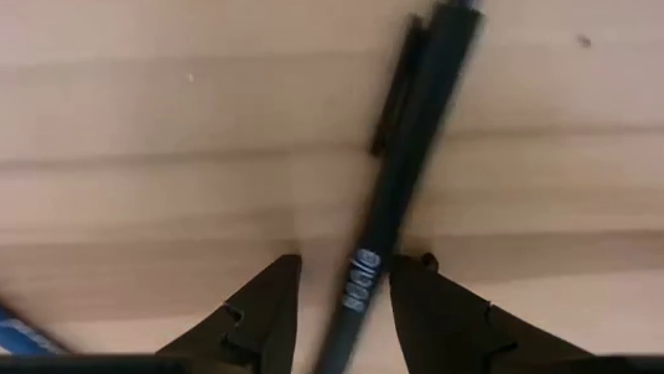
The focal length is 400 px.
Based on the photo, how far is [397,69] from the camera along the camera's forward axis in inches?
3.60

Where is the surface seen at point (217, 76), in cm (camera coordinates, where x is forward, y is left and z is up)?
(9.0, 2.6, 2.5)

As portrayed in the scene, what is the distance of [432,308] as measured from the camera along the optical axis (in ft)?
0.259

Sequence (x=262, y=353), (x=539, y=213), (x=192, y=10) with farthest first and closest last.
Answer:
(x=539, y=213) → (x=192, y=10) → (x=262, y=353)

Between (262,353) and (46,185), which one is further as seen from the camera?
(46,185)

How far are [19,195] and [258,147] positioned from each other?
0.065 m

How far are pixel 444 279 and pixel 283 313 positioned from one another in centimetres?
3.6

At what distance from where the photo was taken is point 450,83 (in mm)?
90

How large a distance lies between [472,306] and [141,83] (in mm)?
85

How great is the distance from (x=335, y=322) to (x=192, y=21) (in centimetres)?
8.7

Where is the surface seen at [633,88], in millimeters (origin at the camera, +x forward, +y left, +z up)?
(94, -68, 22)

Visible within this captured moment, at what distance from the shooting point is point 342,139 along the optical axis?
3.82 inches

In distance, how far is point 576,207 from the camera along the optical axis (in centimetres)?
10.6

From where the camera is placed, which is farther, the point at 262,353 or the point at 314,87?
the point at 314,87

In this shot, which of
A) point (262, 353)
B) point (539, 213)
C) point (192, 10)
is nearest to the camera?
point (262, 353)

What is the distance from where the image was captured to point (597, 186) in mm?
104

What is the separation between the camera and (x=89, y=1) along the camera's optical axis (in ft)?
0.273

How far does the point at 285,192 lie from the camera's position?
0.102m

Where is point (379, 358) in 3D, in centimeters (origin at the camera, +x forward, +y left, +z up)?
(12.5, -1.5, -5.4)

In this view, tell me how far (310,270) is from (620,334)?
9.6 cm

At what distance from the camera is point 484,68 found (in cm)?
9.1

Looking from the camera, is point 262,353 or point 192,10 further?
point 192,10

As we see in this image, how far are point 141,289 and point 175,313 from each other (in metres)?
0.012
